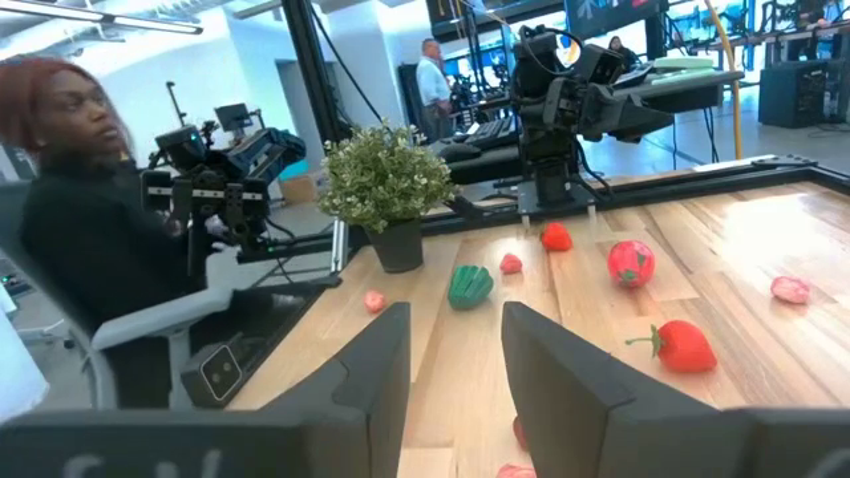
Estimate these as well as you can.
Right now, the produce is 11.8 inches from the gripper tips.
